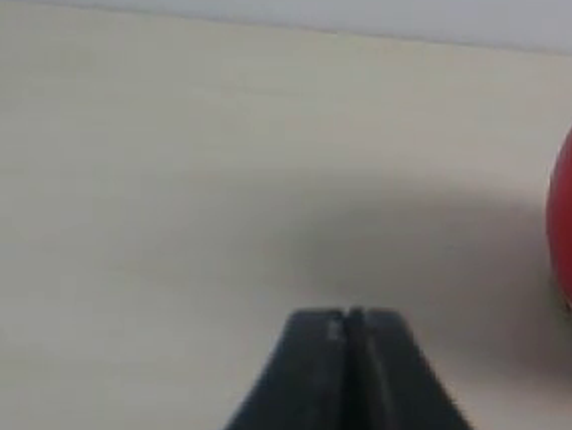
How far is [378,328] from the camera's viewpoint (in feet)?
0.366

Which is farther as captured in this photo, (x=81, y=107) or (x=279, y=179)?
(x=81, y=107)

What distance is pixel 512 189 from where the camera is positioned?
529 mm

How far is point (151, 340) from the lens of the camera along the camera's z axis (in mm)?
417

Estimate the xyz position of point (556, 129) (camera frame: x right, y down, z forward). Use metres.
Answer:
(0.164, -0.051, 0.587)

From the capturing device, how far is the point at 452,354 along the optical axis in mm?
420

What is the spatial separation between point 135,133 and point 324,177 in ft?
0.358

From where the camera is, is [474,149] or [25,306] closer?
[25,306]

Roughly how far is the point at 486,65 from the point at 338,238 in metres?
0.231

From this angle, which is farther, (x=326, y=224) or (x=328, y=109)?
(x=328, y=109)

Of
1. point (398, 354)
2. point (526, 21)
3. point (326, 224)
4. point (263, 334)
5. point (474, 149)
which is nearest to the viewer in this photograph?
point (398, 354)

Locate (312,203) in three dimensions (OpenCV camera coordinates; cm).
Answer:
(1.3, -0.6, 50.6)

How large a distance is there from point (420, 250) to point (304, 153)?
0.101m

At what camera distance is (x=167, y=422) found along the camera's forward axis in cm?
38.1

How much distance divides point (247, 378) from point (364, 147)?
0.193m

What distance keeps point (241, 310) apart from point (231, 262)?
3.4 cm

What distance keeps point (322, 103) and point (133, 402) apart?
261 millimetres

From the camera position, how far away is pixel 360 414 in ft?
0.310

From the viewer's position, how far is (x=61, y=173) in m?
0.513

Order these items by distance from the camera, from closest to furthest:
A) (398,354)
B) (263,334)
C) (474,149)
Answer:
(398,354), (263,334), (474,149)

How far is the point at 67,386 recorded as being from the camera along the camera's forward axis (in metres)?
0.393

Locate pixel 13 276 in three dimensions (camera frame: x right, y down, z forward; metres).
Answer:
(-0.118, 0.026, 0.444)

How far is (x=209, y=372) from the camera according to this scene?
0.404 m
